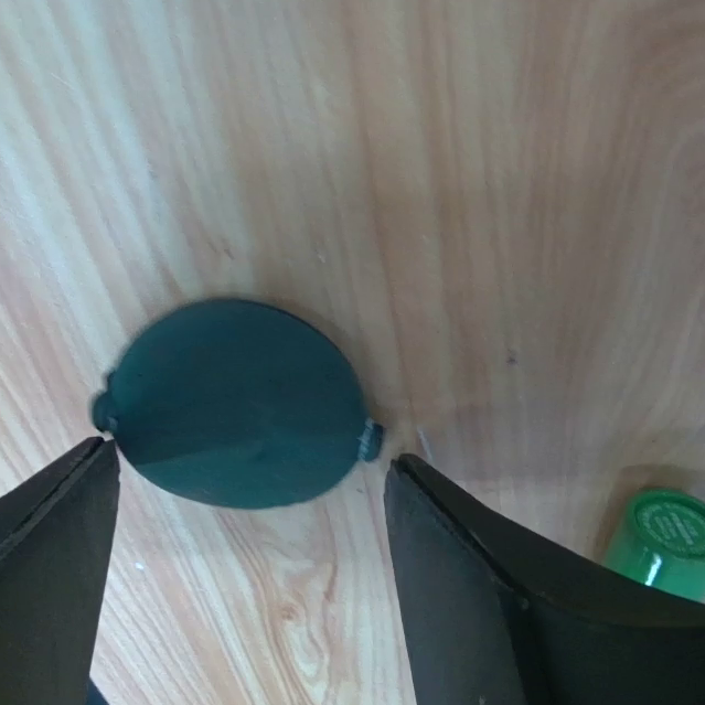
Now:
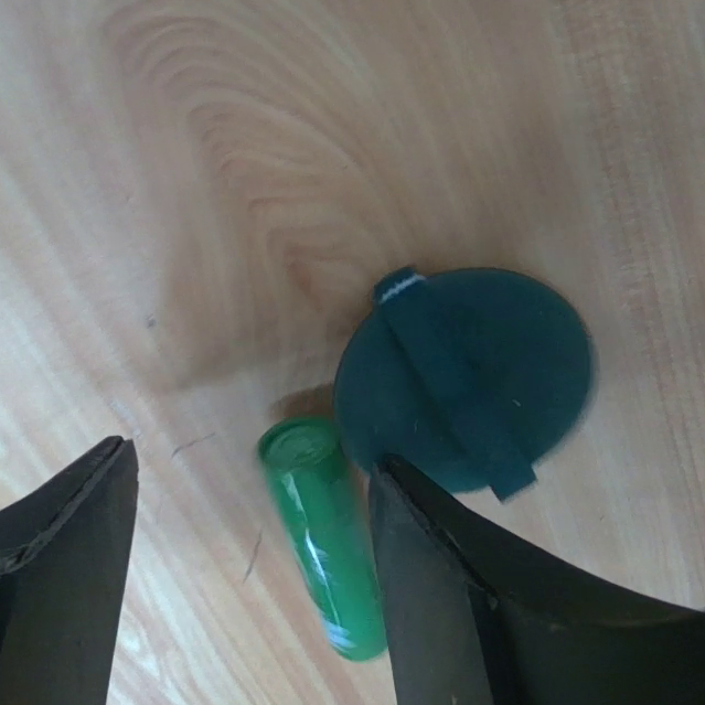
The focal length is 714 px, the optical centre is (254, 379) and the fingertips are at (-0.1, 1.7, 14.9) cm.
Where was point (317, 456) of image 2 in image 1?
[696, 546]
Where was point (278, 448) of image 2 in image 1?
[647, 521]
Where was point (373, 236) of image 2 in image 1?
out of view
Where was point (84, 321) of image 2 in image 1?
[433, 341]
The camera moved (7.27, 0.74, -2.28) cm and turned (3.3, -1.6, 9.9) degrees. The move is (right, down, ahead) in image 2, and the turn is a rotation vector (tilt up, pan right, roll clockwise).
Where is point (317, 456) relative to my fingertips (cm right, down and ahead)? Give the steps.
In image 1: (696, 546)
Lens distortion: small
With the camera's turn undone = (696, 546) rotated by (-3.3, 1.6, -9.9) degrees = (756, 510)
Parallax in x = 756 − 317 = 439 px
Pixels from centre = 756 − 254 = 502 px
Depth = (focal length × move right − pixels from centre × move ahead) / parallax = (714 × 7.27 − 502 × (-2.28)) / 439 = (5190.78 − (-1144.56)) / 439 = 6335.34 / 439 = 14.4 cm
Right of the camera = (x − centre x) × depth / focal length = (317 − 254) × 14.4 / 714 = 1.3 cm
Down from the camera = (y − centre y) × depth / focal length = (456 − 379) × 14.4 / 714 = 1.6 cm
From the fingertips = (right, down, depth) − fingertips = (1.3, 1.6, 14.4) − (-0.1, 1.7, 14.9) = (1.4, -0.1, -0.5) cm
Between the fingers? yes
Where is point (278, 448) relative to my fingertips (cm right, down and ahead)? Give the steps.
In image 1: (647, 521)
Lens distortion: small
With the camera's turn undone = (647, 521) rotated by (-3.3, 1.6, -9.9) degrees = (700, 493)
Parallax in x = 700 − 278 = 422 px
Pixels from centre = 700 − 254 = 446 px
Depth = (focal length × move right − pixels from centre × move ahead) / parallax = (714 × 7.27 − 446 × (-2.28)) / 422 = (5190.78 − (-1016.88)) / 422 = 6207.66 / 422 = 14.7 cm
Right of the camera = (x − centre x) × depth / focal length = (278 − 254) × 14.7 / 714 = 0.5 cm
Down from the camera = (y − centre y) × depth / focal length = (448 − 379) × 14.7 / 714 = 1.4 cm
From the fingertips = (right, down, depth) − fingertips = (0.5, 1.4, 14.7) − (-0.1, 1.7, 14.9) = (0.6, -0.3, -0.2) cm
Between the fingers? yes
